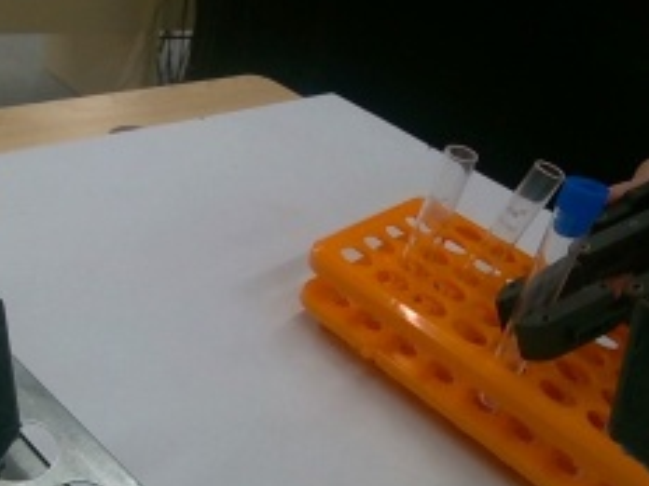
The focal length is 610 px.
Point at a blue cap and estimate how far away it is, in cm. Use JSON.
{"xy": [583, 191], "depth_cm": 22.3}
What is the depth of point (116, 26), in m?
1.777
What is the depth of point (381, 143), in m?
0.569
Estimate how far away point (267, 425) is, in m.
0.275
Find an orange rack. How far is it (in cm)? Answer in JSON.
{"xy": [407, 311], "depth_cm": 28.5}
